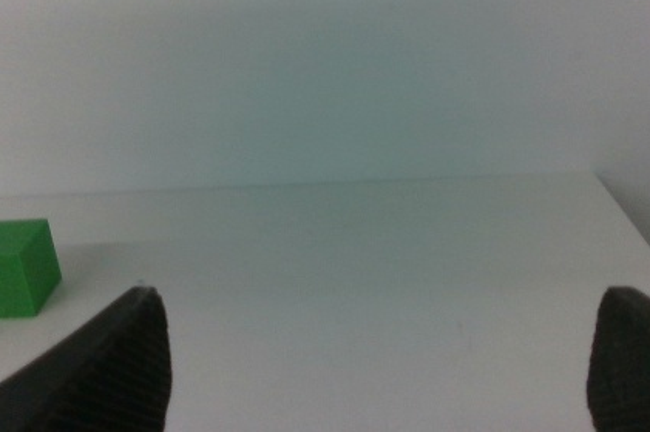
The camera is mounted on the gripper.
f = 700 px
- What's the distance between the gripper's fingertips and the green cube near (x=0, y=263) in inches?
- 16.6in.
